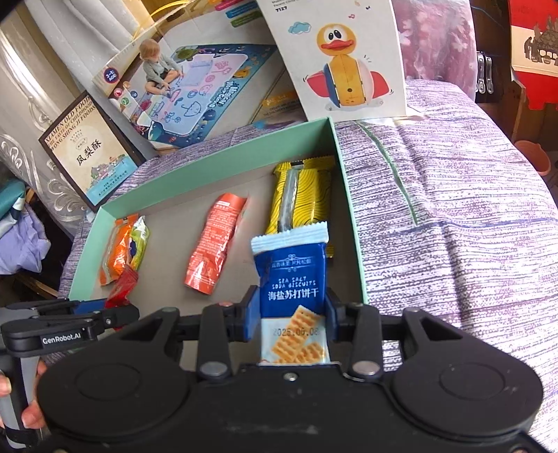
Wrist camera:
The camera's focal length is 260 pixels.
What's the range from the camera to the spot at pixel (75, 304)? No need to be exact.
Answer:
8 inches
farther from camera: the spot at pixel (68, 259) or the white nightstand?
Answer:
not visible
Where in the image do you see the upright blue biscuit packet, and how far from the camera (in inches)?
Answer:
(289, 275), 5 inches
